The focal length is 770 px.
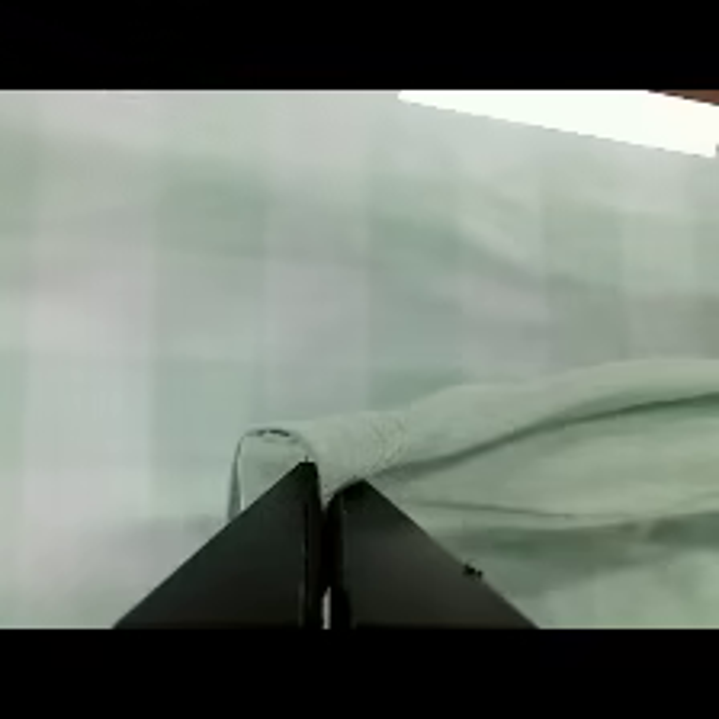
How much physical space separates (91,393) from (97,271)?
0.040 m

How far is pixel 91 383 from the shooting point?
245mm

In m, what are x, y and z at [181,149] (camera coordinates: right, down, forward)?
(-0.053, -0.077, 0.267)

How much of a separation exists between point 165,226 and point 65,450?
0.081m

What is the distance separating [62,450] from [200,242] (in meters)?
0.083

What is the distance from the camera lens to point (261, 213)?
0.894 ft

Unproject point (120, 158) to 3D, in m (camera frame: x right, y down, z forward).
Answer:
(-0.072, -0.072, 0.260)

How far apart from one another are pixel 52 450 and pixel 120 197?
3.41 inches

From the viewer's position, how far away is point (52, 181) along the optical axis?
252 mm

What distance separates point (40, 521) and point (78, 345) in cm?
5.6

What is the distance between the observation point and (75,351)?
0.246 m

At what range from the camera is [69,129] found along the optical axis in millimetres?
256

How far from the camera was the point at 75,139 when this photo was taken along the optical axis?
0.256 meters

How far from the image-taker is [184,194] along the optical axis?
26.5 cm

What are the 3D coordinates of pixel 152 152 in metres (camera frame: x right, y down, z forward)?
(-0.063, -0.075, 0.264)

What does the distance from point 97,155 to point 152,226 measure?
0.097ft

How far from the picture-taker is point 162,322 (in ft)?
0.838

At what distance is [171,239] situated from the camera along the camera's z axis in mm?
261
